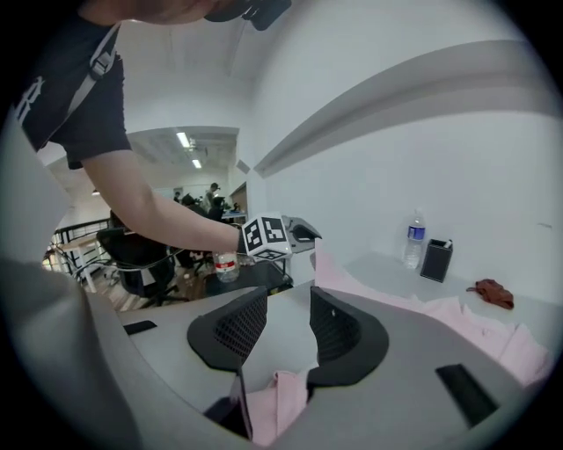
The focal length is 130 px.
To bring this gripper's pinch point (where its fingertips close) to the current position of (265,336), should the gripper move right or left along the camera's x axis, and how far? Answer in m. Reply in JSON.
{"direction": "left", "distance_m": 0.034}

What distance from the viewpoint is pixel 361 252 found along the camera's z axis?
0.636 m

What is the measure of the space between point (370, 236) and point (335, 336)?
65.0 cm

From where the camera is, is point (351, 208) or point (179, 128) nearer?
point (351, 208)

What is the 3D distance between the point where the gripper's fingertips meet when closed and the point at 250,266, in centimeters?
174.8

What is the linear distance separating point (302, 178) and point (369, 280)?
862 mm

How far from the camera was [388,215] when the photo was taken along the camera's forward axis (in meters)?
0.496

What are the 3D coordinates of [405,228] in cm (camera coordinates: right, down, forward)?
(49.2, 2.0, 43.1)

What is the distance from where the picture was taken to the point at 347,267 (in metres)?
0.478

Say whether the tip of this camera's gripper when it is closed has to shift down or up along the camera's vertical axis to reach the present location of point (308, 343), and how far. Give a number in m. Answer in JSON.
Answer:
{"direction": "down", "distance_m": 0.175}

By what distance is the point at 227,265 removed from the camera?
132.1cm

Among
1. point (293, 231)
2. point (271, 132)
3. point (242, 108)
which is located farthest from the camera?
point (242, 108)

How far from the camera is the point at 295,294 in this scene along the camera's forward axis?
1.139 feet

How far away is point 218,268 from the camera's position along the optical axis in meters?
1.315

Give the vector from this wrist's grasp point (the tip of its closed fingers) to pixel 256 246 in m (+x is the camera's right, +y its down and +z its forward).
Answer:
(-0.042, -0.015, 0.115)

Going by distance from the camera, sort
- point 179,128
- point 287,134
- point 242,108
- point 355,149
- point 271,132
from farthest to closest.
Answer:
point 242,108 > point 179,128 > point 271,132 > point 287,134 > point 355,149

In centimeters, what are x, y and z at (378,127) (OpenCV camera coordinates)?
(42.1, -43.8, 44.4)

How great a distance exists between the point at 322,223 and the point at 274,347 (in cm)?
78.3

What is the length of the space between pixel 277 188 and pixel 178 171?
491.3cm

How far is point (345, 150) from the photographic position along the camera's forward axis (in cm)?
63.6

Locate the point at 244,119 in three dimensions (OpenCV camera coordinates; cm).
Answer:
(-61.2, -156.5, 162.7)

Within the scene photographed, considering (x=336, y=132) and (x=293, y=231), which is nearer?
(x=293, y=231)

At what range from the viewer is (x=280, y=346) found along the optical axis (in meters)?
0.196

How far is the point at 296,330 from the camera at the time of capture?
234 mm

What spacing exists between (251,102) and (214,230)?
235.8 cm

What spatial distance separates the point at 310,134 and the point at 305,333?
1031mm
